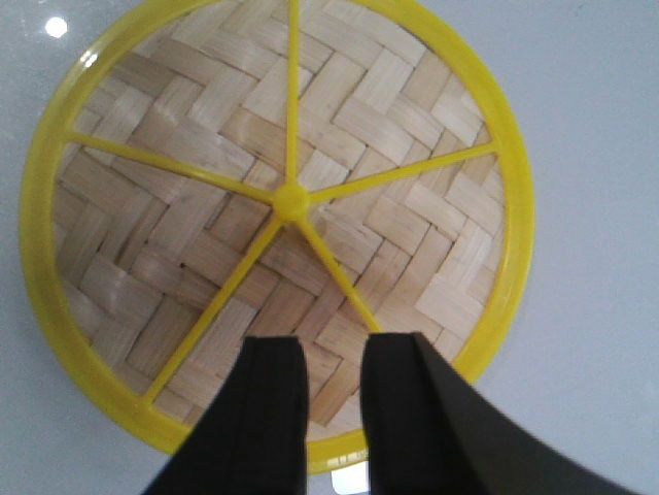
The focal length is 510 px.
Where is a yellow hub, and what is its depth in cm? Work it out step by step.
Position in the image: (291, 196)
Edge pixels: (291, 183), (291, 221)
Apparent size = 221 - 183 = 38 px
True size: about 1.5 cm
Distance from the camera = focal length * true size / apparent size = 510 * 1.5 / 38 = 20.1 cm
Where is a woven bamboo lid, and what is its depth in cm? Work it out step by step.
Position in the image: (183, 257)
Edge pixels: (53, 211), (506, 227)
Apparent size = sqrt((506 - 53)^2 + (227 - 211)^2) = 453 px
True size: about 19.2 cm
Distance from the camera = focal length * true size / apparent size = 510 * 19.2 / 453 = 21.6 cm
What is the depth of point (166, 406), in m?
0.206
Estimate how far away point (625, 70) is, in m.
0.263
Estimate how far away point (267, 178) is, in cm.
19.9
